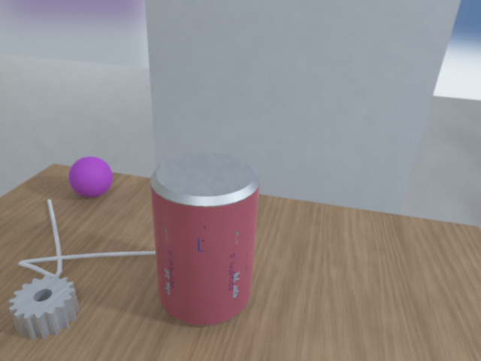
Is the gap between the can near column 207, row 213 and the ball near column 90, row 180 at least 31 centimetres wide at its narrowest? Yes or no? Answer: No.
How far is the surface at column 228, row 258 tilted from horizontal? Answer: 90 degrees.
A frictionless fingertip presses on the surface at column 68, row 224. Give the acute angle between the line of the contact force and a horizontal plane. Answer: 90 degrees.
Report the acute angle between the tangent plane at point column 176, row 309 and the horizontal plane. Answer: 90 degrees.
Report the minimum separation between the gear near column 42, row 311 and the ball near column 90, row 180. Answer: 14 centimetres.
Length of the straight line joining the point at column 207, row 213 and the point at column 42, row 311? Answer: 14 centimetres.
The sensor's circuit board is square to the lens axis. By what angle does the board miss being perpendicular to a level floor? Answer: 28 degrees.
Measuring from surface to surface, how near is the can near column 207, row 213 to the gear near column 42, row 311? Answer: 6 centimetres.
